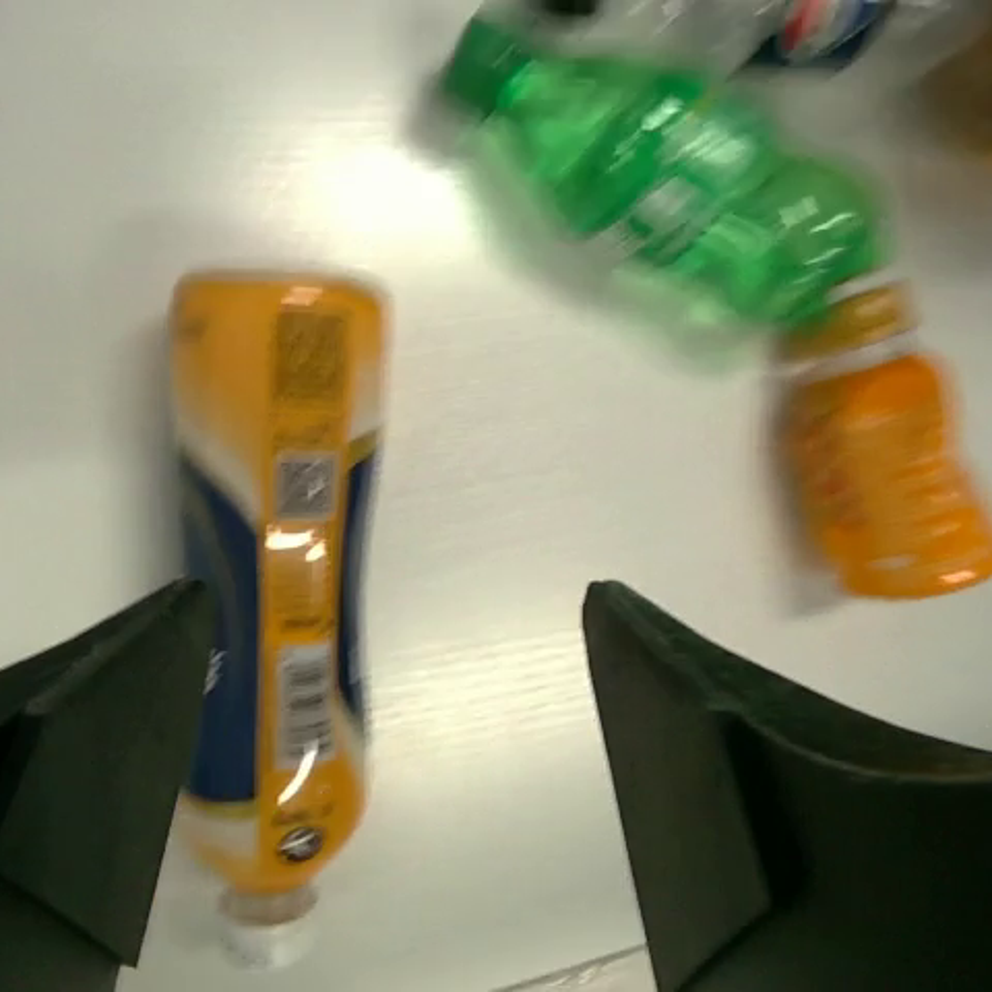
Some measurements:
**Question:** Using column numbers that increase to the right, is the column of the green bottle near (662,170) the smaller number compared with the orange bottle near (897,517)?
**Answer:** yes

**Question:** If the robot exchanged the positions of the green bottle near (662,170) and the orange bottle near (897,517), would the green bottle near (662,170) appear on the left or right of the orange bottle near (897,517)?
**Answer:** right

